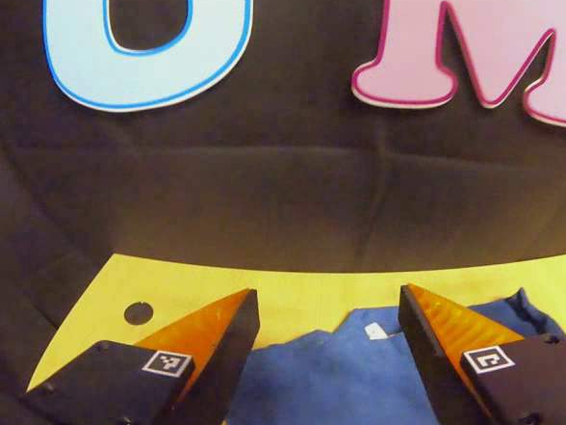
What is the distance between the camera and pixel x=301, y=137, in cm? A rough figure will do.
around 35 cm

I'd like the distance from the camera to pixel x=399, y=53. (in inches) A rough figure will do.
around 10 in

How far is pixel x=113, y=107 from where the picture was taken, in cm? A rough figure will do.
around 34 cm

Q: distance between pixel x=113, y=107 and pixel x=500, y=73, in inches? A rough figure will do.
around 19 in

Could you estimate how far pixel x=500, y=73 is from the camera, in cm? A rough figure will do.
around 25 cm

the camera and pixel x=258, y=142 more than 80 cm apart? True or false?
false

